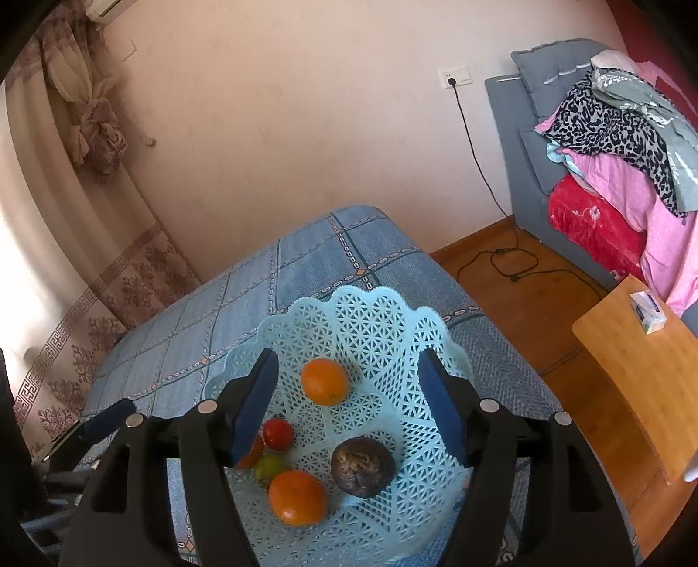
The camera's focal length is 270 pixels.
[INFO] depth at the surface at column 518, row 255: 47.2in
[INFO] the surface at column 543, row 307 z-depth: 36.3in
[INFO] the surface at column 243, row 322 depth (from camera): 14.3in
